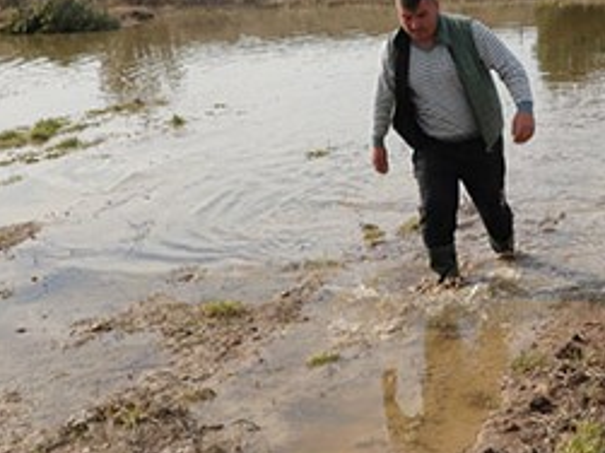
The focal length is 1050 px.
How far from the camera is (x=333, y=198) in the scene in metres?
10.2

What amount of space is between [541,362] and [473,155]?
180cm

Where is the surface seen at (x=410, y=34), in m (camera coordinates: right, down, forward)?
(0.70, -1.24, 6.71)

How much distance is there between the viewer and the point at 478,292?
7.04 metres

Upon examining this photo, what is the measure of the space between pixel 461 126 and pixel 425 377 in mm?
1867

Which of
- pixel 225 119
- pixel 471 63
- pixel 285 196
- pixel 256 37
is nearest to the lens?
pixel 471 63

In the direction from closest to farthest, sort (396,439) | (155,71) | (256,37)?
(396,439)
(155,71)
(256,37)

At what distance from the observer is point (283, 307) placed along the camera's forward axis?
7.22 metres

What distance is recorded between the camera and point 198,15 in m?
38.9

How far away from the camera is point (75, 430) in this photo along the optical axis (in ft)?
18.1

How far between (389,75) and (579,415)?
2.89 metres

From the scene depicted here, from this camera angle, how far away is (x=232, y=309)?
7.19m

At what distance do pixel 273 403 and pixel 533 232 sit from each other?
3.46 meters

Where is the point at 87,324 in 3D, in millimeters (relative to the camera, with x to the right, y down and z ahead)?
(-1364, 624, 7205)

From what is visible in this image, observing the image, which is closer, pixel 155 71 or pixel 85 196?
pixel 85 196

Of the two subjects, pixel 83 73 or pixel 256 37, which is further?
pixel 256 37

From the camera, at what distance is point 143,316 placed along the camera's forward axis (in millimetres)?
7256

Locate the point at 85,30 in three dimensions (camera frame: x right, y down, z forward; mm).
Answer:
(-6482, -5999, 33014)

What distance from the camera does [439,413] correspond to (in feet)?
17.7

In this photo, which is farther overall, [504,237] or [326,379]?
[504,237]

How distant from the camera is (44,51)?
27559 mm

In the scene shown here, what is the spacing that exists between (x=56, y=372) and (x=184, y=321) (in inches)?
37.8

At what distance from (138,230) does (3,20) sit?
1182 inches
